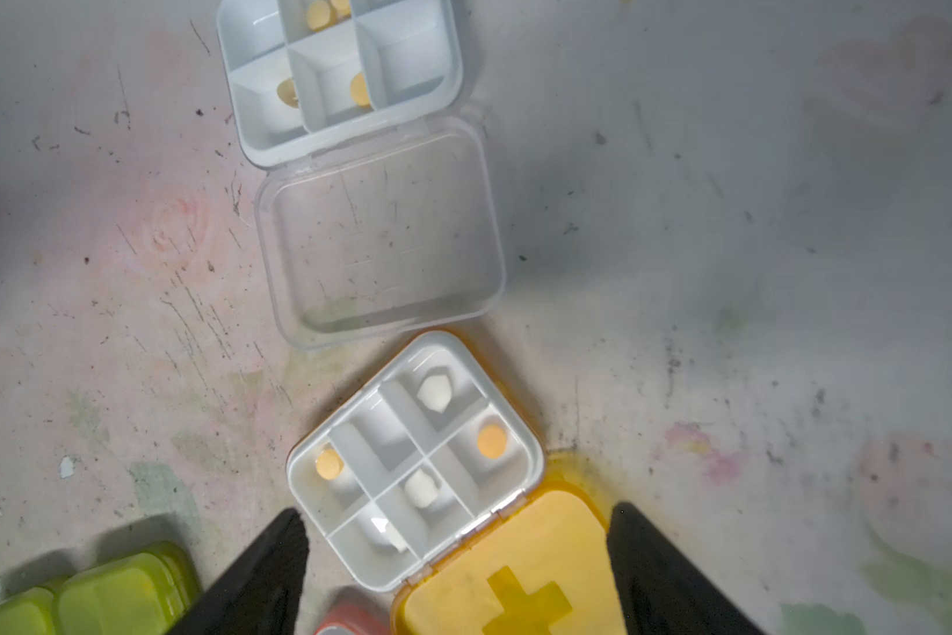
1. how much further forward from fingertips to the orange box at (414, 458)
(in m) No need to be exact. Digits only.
0.05
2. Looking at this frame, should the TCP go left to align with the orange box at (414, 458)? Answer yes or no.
Yes.
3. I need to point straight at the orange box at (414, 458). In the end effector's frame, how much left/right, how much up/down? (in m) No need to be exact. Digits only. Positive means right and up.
(-0.01, -0.03)
